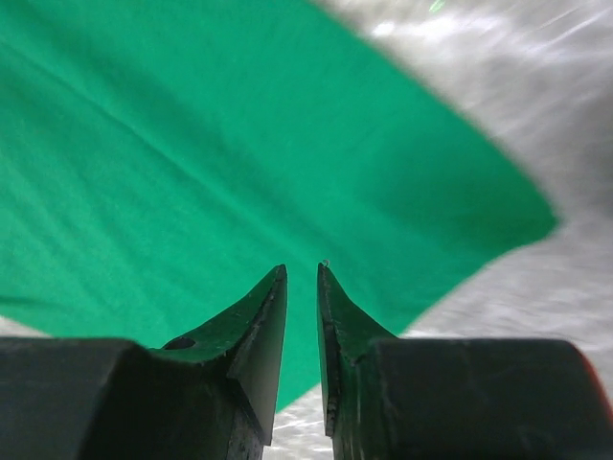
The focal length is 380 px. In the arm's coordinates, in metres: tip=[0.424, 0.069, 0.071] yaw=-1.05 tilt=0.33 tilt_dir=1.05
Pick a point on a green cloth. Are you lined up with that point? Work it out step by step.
Green cloth: pixel (192, 144)
Where the gripper would land: (324, 201)
Error right in the picture ~ -0.067 m
Error up in the picture ~ 0.028 m
Picture right, in the arm's axes = (cos(yaw), sin(yaw)) = (cos(-1.05), sin(-1.05)) = (0.498, -0.867)
Picture up, in the arm's axes = (-sin(yaw), cos(yaw)) = (0.867, 0.498)
Move = error right * picture right + error up * picture up = -0.067 * (0.498, -0.867) + 0.028 * (0.867, 0.498) = (-0.009, 0.072) m
Target = tip + move = (0.424, 0.069) + (-0.009, 0.072) = (0.415, 0.141) m
Length of the move = sqrt((-0.009)**2 + 0.072**2) = 0.073 m
Lined up (within 0.02 m)? 0.073 >= 0.02, so no
